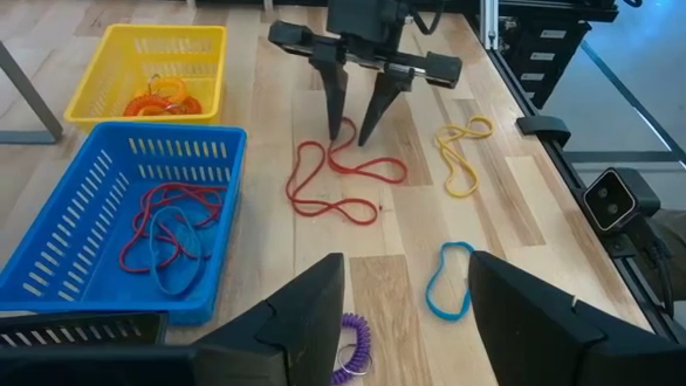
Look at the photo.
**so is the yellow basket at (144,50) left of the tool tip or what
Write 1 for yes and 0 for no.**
1

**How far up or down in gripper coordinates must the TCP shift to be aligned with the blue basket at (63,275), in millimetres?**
Move the gripper 73 mm down.

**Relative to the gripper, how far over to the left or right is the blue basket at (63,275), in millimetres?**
Approximately 215 mm left.

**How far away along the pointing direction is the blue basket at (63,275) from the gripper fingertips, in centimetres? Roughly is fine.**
Roughly 12 cm.

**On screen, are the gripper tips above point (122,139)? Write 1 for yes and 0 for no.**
0.

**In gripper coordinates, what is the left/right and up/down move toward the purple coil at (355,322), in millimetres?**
It's 26 mm left and 116 mm down.

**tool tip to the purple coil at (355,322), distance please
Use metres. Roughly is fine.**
0.17 m.

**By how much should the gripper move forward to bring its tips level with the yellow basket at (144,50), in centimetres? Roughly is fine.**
Roughly 33 cm ahead of the tips.

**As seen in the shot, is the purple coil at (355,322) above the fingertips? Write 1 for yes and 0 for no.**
0.

